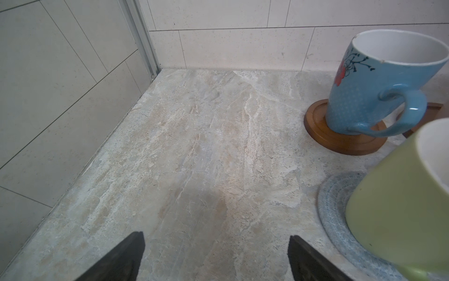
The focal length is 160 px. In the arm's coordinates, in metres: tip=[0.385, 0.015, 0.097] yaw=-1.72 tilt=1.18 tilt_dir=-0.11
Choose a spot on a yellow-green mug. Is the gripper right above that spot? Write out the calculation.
Yellow-green mug: at (398, 203)
Spot straight below the gripper: (223, 263)
Gap right in the image ≈ 0.136 m
Gap up in the image ≈ 0.024 m
Image right, in the arm's axes = (cos(yaw), sin(yaw)) = (cos(-1.72), sin(-1.72)) = (-0.149, -0.989)
Image up, in the arm's axes = (-sin(yaw), cos(yaw)) = (0.989, -0.149)
Move = gap right × image right + gap up × image up = 0.136 × (-0.149, -0.989) + 0.024 × (0.989, -0.149) = (0.003, -0.138) m
Target = tip + move = (0.385, 0.015) + (0.003, -0.138) = (0.388, -0.123) m
Distance to move = √(0.003² + (-0.138)²) = 0.138 m
Lined up (within 0.02 m)? 0.138 ≥ 0.02, so no
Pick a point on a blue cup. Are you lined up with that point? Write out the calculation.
Blue cup: at (385, 79)
Spot straight below the gripper: (223, 263)
Gap right in the image ≈ 0.174 m
Gap up in the image ≈ 0.130 m
Image right, in the arm's axes = (cos(yaw), sin(yaw)) = (cos(-1.72), sin(-1.72)) = (-0.149, -0.989)
Image up, in the arm's axes = (-sin(yaw), cos(yaw)) = (0.989, -0.149)
Move = gap right × image right + gap up × image up = 0.174 × (-0.149, -0.989) + 0.130 × (0.989, -0.149) = (0.103, -0.191) m
Target = tip + move = (0.385, 0.015) + (0.103, -0.191) = (0.488, -0.176) m
Distance to move = √(0.103² + (-0.191)²) = 0.217 m
Lined up (within 0.02 m)? 0.217 ≥ 0.02, so no
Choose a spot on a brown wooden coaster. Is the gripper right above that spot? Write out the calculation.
Brown wooden coaster: at (360, 144)
Spot straight below the gripper: (223, 263)
Gap right in the image ≈ 0.200 m
Gap up in the image ≈ 0.125 m
Image right, in the arm's axes = (cos(yaw), sin(yaw)) = (cos(-1.72), sin(-1.72)) = (-0.149, -0.989)
Image up, in the arm's axes = (-sin(yaw), cos(yaw)) = (0.989, -0.149)
Move = gap right × image right + gap up × image up = 0.200 × (-0.149, -0.989) + 0.125 × (0.989, -0.149) = (0.094, -0.216) m
Target = tip + move = (0.385, 0.015) + (0.094, -0.216) = (0.479, -0.201) m
Distance to move = √(0.094² + (-0.216)²) = 0.236 m
Lined up (within 0.02 m)? 0.236 ≥ 0.02, so no
